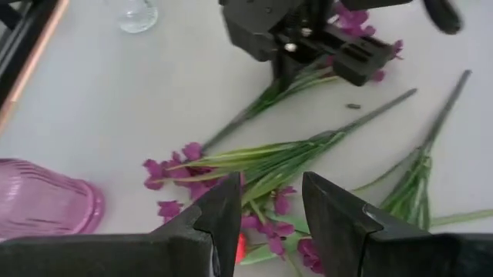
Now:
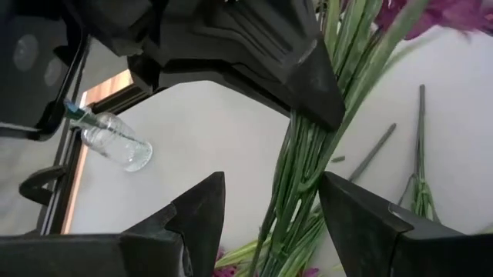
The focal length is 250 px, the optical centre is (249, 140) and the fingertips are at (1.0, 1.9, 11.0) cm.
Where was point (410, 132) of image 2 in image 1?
[434, 108]
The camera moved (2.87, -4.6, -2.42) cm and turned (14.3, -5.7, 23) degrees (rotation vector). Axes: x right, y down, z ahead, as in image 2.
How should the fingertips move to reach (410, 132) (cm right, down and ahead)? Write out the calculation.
In image 1: (434, 108)
Lens distortion: small
With the camera's turn undone = (434, 108) rotated by (-14.3, 5.7, -23) degrees = (450, 91)
Disparity in y = 91 − 132 = -41 px
Pixels from centre = 91 − 140 = -49 px
Depth = (focal length × move down − pixels from centre × move ahead) / disparity = (250 × (-4.6) − (-49) × (-2.42)) / (-41) = (-1150 − 118.58) / (-41) = -1268.58 / (-41) = 30.9 cm
Right of the camera ≈ 20.2 cm
Down from the camera ≈ -1.0 cm
Offset = (right, down, depth) − fingertips = (20.2, -1.0, 30.9) − (1.0, 1.9, 11.0) = (19.2, -2.9, 19.9) cm
Would closing now pinch that exact spot? no
